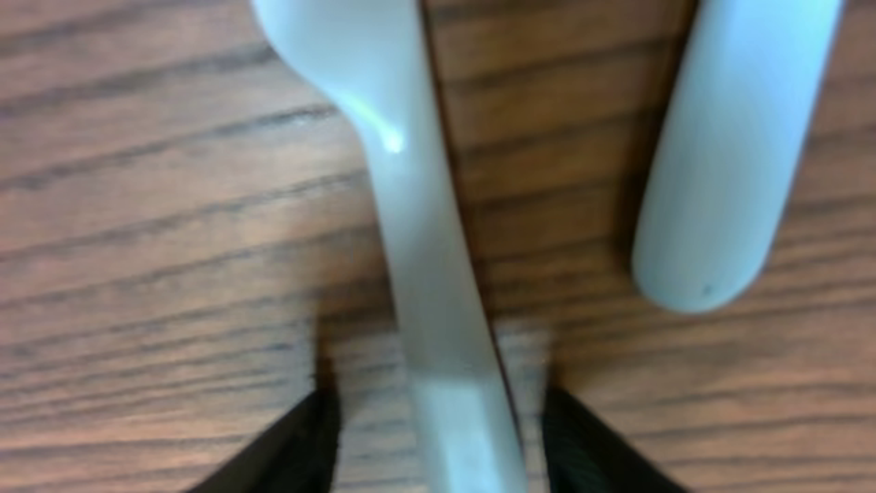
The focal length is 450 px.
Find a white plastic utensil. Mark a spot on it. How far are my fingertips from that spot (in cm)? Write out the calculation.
Where the fingertips would meet: at (433, 408), depth ~ 9.5 cm
White plastic utensil: at (756, 60), depth ~ 6.1 cm
Ahead = object depth - fingertip depth = 6.1 - 9.5 = -3.4 cm
Right of the fingertips ~ 4.5 cm
Down from the fingertips ~ -6.0 cm
Total distance = sqrt(ahead**2 + right**2 + down**2) = sqrt((-3.4)**2 + 4.5**2 + (-6.0)**2) = 8.2 cm
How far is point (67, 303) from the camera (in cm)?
8.4
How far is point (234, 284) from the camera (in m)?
0.082
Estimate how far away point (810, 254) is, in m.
0.079
